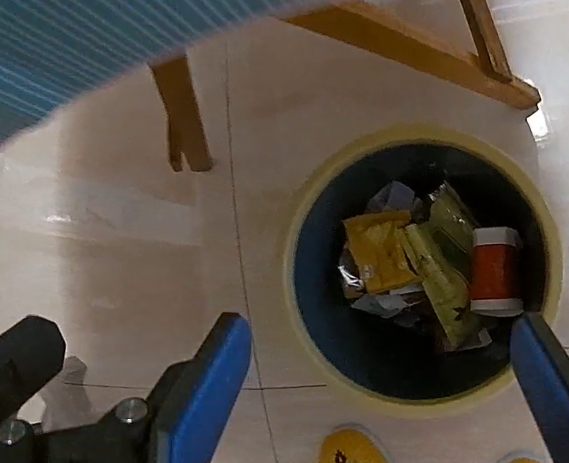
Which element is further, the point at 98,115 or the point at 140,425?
the point at 98,115

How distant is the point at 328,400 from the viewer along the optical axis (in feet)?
2.014

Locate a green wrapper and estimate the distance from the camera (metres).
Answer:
[442, 274], 0.406 metres

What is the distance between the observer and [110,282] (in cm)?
81.9

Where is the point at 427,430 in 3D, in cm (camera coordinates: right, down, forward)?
(18.2, 27.4, 54.7)

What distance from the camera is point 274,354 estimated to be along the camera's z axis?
0.655 m

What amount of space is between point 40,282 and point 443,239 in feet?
2.935

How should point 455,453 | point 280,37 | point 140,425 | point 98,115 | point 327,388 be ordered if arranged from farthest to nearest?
1. point 98,115
2. point 280,37
3. point 327,388
4. point 455,453
5. point 140,425

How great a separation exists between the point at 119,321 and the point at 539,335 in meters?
0.815

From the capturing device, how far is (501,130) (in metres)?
0.529

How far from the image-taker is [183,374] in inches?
3.96

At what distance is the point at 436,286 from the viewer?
0.410 m

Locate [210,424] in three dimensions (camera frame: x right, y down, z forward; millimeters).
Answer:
(-19, 45, 99)

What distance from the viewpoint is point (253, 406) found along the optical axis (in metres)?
0.667

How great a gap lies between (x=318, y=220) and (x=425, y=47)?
0.596ft

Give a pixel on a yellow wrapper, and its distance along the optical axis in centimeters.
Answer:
(376,254), 42.4 centimeters

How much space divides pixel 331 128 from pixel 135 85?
44.5 centimetres

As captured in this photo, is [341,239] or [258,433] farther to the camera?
[258,433]

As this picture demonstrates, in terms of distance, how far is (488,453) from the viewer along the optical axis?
0.506 metres
